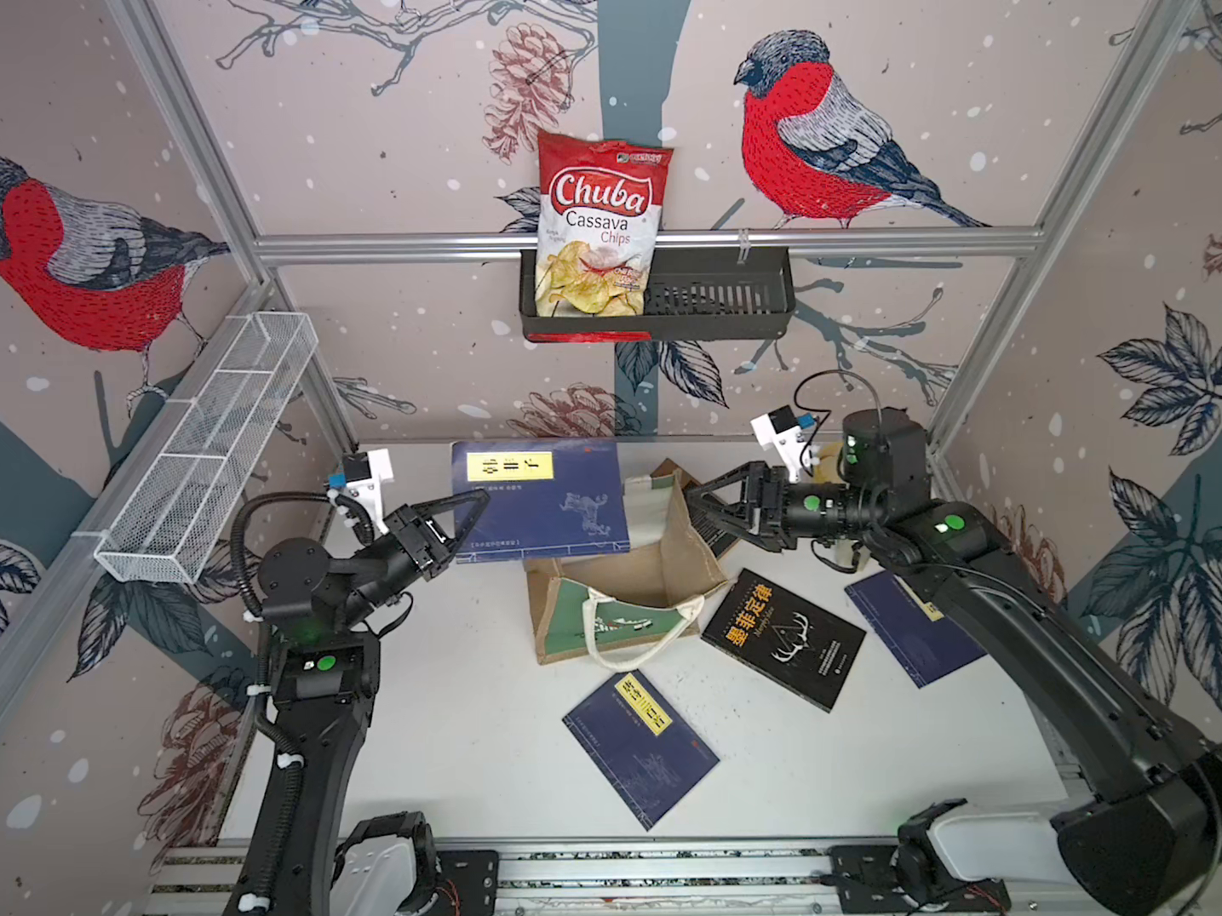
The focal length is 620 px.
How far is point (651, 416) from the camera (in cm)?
125.0
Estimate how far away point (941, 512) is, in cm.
54.0
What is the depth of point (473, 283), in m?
1.024
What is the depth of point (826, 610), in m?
0.982
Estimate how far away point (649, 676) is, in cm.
91.9
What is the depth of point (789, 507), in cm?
62.1
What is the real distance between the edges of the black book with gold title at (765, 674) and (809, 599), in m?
0.148
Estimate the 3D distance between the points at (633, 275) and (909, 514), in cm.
52.1
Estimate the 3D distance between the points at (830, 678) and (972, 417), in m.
0.617
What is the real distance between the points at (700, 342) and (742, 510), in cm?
60.0
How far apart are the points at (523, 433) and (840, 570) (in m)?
0.789
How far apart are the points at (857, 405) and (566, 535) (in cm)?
79.9
